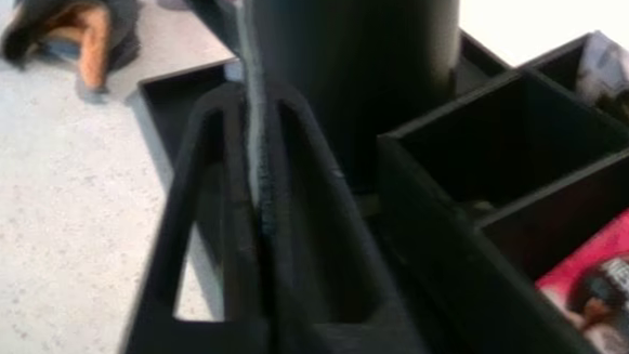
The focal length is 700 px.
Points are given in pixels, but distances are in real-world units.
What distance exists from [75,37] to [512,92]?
15.07 inches

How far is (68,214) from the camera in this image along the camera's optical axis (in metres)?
0.435

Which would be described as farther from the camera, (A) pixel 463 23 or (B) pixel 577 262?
(A) pixel 463 23

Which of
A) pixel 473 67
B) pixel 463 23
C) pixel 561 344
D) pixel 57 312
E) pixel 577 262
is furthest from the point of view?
pixel 463 23

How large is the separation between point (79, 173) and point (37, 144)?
2.26 inches

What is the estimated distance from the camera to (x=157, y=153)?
0.484 metres

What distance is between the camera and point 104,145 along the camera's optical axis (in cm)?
49.4

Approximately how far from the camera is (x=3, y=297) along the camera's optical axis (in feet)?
1.261

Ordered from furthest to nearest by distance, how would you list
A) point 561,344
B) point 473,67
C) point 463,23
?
point 463,23 > point 473,67 > point 561,344

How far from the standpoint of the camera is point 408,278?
1.250 feet

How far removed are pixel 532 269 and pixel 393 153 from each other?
0.082 m

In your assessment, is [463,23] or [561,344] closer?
[561,344]

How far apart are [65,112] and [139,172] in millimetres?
112

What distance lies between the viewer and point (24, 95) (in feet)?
1.821

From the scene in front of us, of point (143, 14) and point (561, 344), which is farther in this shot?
point (143, 14)

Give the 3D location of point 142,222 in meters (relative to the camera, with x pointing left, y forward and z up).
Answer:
(0.107, 0.428, -0.029)

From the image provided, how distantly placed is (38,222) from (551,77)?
0.313m

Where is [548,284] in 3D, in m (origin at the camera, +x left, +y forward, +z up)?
(-0.100, 0.330, -0.046)

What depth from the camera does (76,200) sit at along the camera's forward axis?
0.447m

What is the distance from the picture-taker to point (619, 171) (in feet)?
1.060

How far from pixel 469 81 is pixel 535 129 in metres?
0.128

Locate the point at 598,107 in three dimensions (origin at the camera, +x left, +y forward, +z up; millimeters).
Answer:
(-136, 369, 35)

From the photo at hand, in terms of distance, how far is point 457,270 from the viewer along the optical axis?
0.328 meters
